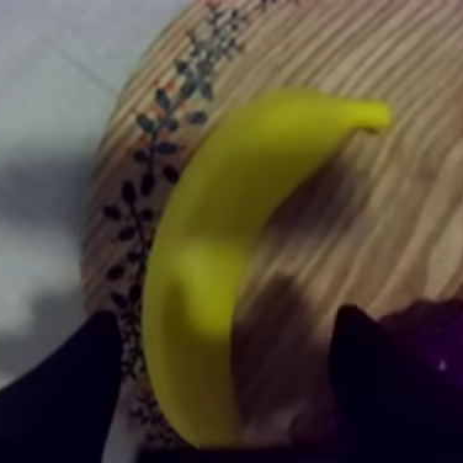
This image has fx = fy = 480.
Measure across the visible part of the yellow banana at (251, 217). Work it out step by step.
True span: about 13.0 cm
Edge pixels: (159, 408), (312, 91)
Span in pixels = sqrt((312 - 159)^2 + (408 - 91)^2) = 352 px
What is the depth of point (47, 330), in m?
0.20
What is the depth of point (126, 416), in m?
0.20
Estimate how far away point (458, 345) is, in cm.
15.7
